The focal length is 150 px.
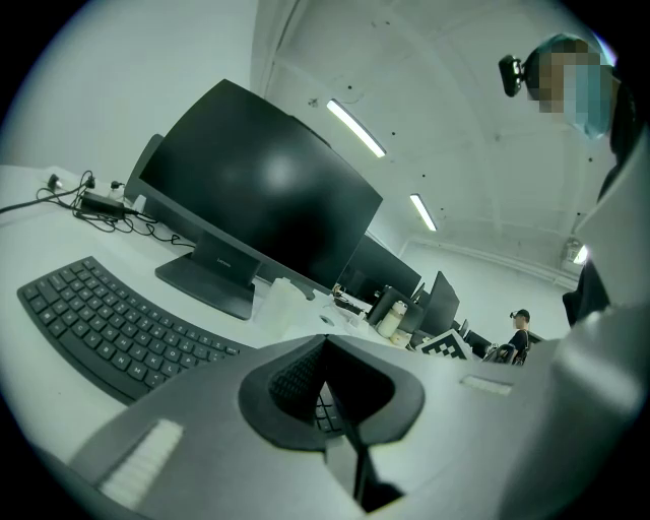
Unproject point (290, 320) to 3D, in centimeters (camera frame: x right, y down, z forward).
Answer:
(-6.9, 12.9, 30.1)

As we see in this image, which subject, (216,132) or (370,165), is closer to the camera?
(216,132)

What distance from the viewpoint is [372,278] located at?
1021 mm

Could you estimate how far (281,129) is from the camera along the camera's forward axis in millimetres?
274

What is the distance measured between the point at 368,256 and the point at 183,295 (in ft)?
3.09

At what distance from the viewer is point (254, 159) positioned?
267 millimetres

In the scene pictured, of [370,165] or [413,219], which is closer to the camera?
[370,165]

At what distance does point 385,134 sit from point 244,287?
3.38 metres

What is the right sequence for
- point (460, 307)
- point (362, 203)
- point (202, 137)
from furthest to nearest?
point (460, 307)
point (362, 203)
point (202, 137)

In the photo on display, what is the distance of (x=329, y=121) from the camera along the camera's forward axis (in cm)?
248.9

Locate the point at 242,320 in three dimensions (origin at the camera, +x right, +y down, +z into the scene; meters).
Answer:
(-0.162, 0.123, 0.269)

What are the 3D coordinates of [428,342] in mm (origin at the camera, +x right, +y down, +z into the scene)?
(149, 122, 179)

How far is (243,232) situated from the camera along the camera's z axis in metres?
0.29

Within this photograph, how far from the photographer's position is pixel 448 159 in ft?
6.53

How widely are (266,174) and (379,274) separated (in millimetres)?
944

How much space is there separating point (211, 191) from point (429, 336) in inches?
41.00

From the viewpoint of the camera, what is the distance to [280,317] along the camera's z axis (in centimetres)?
28.8

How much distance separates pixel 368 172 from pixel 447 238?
114.68 inches

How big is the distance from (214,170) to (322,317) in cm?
54.0

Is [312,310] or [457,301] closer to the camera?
[312,310]

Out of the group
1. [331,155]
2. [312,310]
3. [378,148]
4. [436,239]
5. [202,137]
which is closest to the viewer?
[202,137]

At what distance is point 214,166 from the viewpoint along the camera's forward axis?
0.784 feet

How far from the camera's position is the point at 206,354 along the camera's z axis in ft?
0.45
